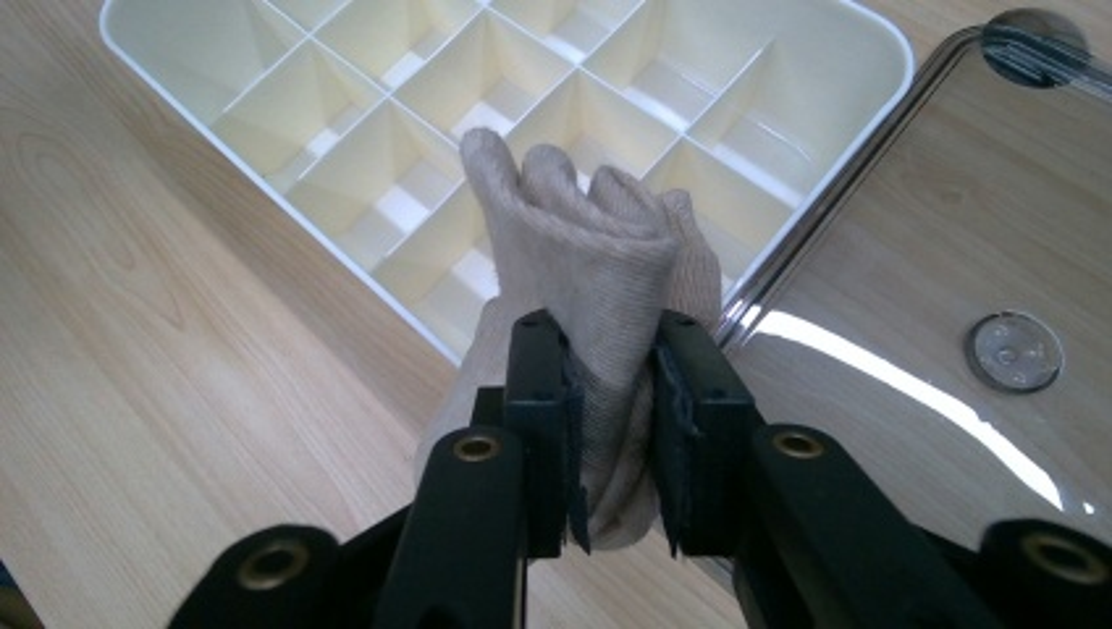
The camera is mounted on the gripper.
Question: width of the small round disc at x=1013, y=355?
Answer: roughly 0.038 m

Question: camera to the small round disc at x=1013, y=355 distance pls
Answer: roughly 0.241 m

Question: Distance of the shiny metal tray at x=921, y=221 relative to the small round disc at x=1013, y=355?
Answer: roughly 0.069 m

